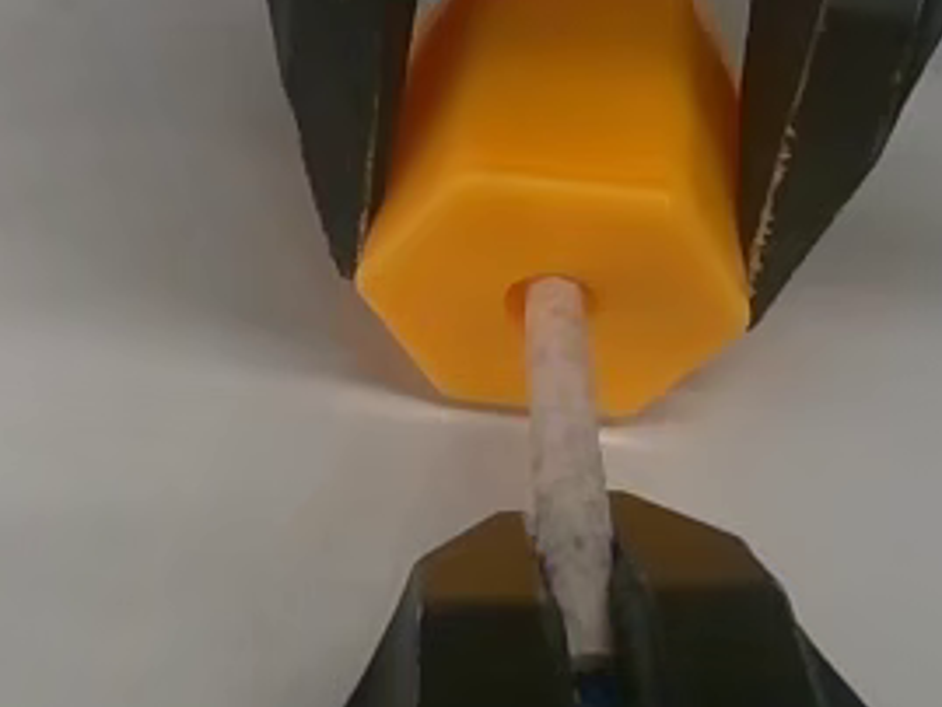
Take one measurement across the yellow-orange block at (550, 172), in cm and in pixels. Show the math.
Real size ~ 2.7 cm
Edge pixels: (393, 159), (731, 189)
Apparent size = sqrt((731 - 393)**2 + (189 - 159)**2) = 339 px
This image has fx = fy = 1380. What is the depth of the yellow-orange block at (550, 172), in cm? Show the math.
Depth = focal length * real size / apparent size = 1380 * 2.7 / 339 = 11.0 cm
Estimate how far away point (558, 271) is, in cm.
10.9
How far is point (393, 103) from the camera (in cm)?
11.0
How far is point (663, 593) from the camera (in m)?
0.08
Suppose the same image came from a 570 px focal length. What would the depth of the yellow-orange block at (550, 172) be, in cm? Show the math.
Depth = focal length * real size / apparent size = 570 * 2.7 / 339 = 4.5 cm
